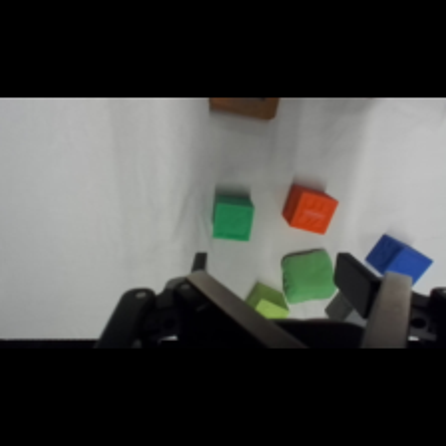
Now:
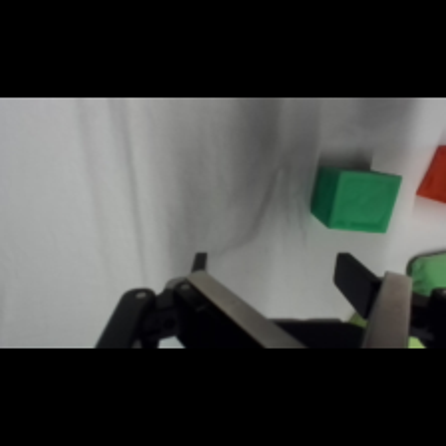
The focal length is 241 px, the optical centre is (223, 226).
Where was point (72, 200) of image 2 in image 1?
[43, 208]
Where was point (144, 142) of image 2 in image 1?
[94, 172]
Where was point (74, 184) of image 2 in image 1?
[45, 197]
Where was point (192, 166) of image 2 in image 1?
[129, 189]
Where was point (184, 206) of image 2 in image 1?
[124, 216]
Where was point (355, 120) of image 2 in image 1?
[237, 165]
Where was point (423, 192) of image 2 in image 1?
[284, 213]
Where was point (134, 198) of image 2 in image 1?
[88, 209]
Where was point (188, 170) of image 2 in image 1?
[126, 192]
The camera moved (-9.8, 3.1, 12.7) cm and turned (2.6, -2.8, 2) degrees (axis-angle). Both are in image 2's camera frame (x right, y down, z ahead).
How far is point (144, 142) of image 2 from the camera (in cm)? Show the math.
Match in image 1: (94, 172)
Lens distortion: small
Without the rotation = (94, 172) rotated by (-2.6, 2.8, -2) degrees = (108, 189)
Disparity in y = 189 - 142 = 47 px
Pixels from centre = 189 - 226 = -37 px
Depth = (focal length · move down - pixels from centre · move ahead) / disparity = (241 · 3.1 - (-37) · 12.7) / 47 = (747.1 - (-469.9)) / 47 = 1217 / 47 = 25.9 cm
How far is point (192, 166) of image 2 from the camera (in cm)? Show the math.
Match in image 1: (129, 189)
Lens distortion: small
Without the rotation = (129, 189) rotated by (-2.6, 2.8, -2) degrees = (142, 204)
Disparity in x = 142 - 192 = -50 px
Pixels from centre = 142 - 223 = -81 px
Depth = (focal length · move right - pixels from centre · move ahead) / disparity = (241 · (-9.8) - (-81) · 12.7) / (-50) = (-2361.8 - (-1028.7)) / (-50) = -1333.1 / (-50) = 26.7 cm
